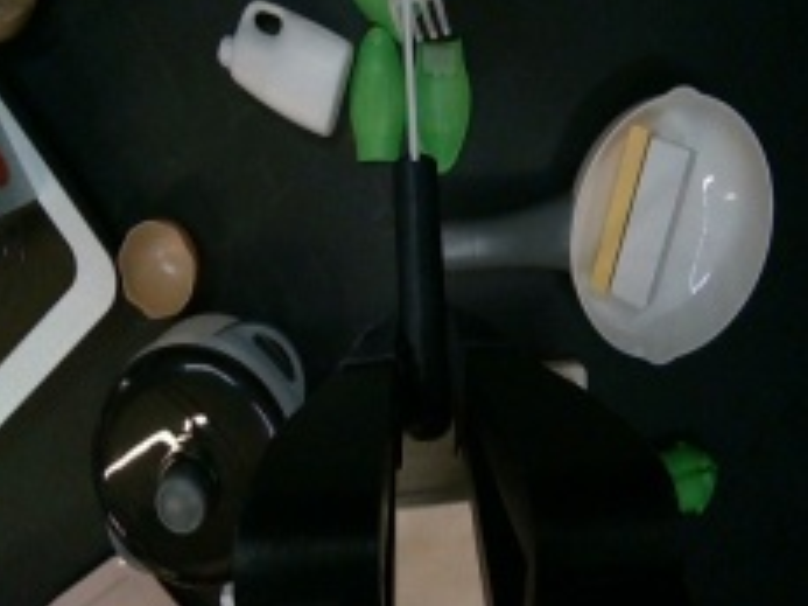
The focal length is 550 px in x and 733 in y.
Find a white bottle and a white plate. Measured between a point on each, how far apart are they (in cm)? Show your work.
White bottle: at (292, 64), depth ≈ 28.9 cm
White plate: at (676, 211), depth ≈ 30.7 cm
Gap across the image ≈ 22.0 cm
Depth gap = 30.7 − 28.9 = 1.8 cm
Distance = √(gap across the image² + depth gap²) = √(22.0² + 1.8²) = 22.1 cm
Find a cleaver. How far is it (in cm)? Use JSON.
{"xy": [424, 288], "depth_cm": 12.4}
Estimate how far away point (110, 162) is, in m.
0.322
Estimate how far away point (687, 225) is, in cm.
32.4
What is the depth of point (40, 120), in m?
0.315
